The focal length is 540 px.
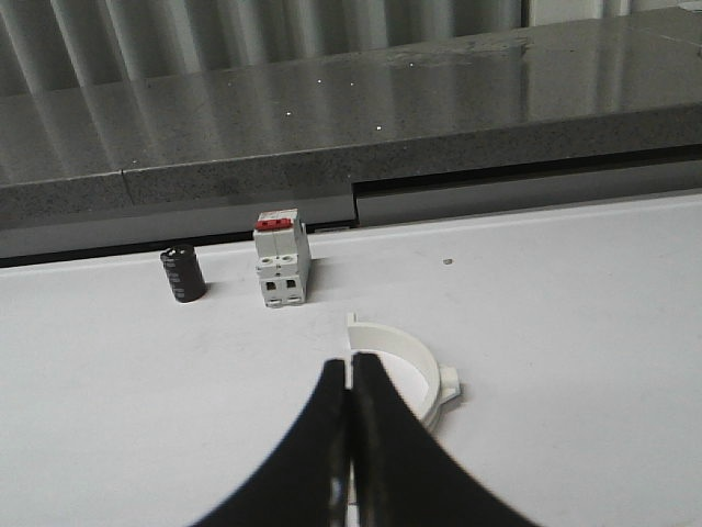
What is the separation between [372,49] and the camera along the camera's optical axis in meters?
1.052

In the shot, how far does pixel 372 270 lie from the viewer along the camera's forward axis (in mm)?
505

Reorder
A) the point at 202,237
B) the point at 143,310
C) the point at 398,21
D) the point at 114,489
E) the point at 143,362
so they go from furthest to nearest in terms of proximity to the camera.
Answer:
the point at 398,21, the point at 202,237, the point at 143,310, the point at 143,362, the point at 114,489

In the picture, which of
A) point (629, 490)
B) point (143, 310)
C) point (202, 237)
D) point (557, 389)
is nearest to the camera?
point (629, 490)

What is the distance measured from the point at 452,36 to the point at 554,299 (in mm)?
766

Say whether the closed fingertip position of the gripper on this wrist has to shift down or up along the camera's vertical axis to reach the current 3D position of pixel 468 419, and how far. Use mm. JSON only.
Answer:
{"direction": "down", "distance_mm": 72}

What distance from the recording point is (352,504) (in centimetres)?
9.3

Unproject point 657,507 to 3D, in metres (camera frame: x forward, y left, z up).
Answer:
(0.267, -0.152, -0.126)

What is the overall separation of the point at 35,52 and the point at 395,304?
1.025 m

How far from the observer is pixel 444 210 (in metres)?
0.578

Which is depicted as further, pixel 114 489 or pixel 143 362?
pixel 143 362

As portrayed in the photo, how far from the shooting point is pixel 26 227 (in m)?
0.602

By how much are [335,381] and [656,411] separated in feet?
0.966

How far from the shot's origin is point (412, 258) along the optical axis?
0.513m

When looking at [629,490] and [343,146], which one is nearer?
[629,490]

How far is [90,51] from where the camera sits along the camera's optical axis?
1090 mm

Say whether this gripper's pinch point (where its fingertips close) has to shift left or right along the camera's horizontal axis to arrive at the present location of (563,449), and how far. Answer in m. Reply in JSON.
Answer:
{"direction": "right", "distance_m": 0.118}

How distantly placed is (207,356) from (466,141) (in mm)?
309

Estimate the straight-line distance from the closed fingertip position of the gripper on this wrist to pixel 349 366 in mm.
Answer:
247

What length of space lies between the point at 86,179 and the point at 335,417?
544mm

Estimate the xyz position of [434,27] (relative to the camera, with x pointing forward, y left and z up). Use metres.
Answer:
(1.041, -0.168, 0.426)

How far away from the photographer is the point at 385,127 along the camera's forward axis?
566 millimetres

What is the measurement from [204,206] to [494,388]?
360 millimetres

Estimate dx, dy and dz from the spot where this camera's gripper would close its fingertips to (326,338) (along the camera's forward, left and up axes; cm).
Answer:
(30.7, 1.9, -3.7)

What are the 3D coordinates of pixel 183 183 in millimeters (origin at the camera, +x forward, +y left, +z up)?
(551, 166, 68)

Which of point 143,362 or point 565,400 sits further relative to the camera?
point 143,362

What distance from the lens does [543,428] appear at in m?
0.319
